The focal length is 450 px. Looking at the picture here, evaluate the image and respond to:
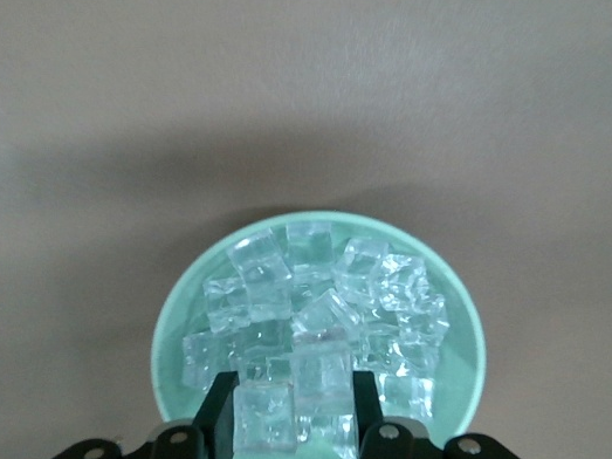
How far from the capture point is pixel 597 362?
242 mm

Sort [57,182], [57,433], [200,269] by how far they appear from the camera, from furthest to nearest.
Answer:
1. [57,433]
2. [57,182]
3. [200,269]

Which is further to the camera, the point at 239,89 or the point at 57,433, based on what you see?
the point at 57,433

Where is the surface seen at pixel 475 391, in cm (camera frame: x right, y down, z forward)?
(6.9, 6.6, 18.1)

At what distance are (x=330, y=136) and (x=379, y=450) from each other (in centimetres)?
14.5

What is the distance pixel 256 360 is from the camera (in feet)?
0.660

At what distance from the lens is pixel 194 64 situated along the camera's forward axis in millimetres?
208

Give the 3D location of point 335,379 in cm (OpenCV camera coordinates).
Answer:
(1.1, 5.7, 17.0)

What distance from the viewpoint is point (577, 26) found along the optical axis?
201 millimetres

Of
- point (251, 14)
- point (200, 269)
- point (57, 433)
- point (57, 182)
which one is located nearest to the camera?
point (200, 269)

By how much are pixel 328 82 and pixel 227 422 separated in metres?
0.149

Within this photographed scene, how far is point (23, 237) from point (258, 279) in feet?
0.411

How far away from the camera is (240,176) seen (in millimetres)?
220

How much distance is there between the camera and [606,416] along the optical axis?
0.250 m

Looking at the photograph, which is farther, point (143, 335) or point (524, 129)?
point (143, 335)

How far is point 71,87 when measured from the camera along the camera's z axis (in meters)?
0.212

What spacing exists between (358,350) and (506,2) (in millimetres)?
171

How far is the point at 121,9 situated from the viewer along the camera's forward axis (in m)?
0.203

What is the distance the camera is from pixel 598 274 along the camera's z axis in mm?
229

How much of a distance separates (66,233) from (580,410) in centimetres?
29.4

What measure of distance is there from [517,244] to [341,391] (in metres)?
0.123

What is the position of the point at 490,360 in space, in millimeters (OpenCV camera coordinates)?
(101, 71, 242)

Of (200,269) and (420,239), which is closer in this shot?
(200,269)
